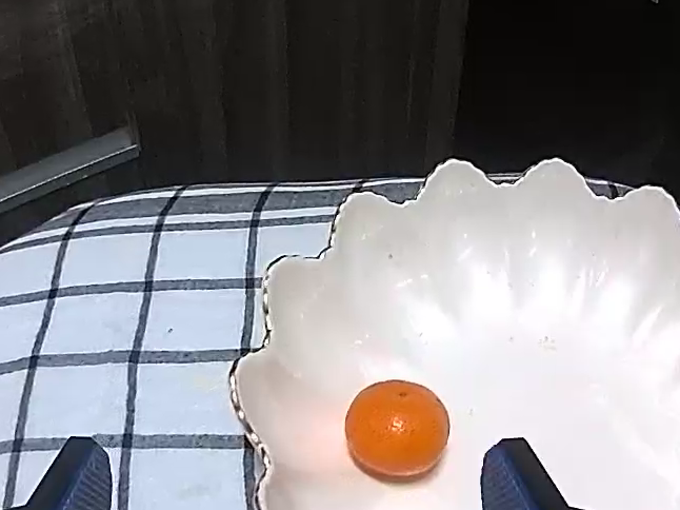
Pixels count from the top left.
the tangerine located at 394,422 measured width (cm):
4.6
the tangerine located at 394,422 ↔ the white scalloped plate located at 563,317 distance (cm):
13.9
the white scalloped plate or the tangerine located at 394,422 in front:
tangerine
